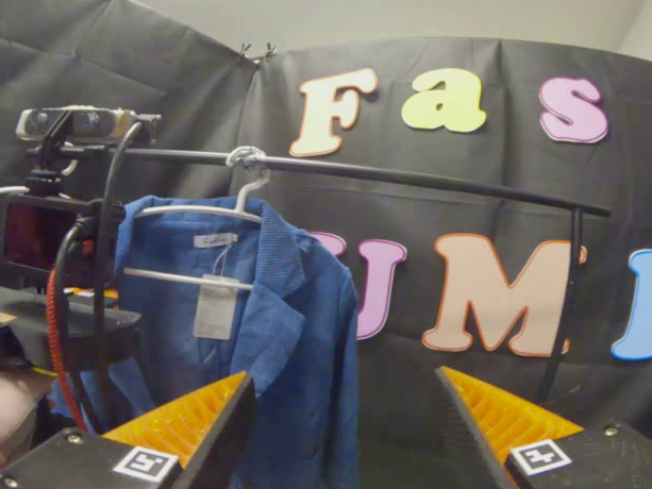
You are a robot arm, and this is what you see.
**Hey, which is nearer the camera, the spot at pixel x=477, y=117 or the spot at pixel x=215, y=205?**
The spot at pixel x=215, y=205

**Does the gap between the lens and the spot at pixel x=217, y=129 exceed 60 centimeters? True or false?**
True

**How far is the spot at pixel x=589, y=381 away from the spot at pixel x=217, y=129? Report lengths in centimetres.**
139.9 centimeters

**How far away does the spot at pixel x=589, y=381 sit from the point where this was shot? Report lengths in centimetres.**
56.8 centimeters

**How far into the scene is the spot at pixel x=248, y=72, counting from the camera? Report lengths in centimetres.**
118.9 centimeters

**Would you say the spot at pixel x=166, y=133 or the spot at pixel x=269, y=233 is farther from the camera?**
The spot at pixel x=166, y=133

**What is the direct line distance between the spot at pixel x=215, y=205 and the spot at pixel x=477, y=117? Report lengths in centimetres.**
72.8 centimeters

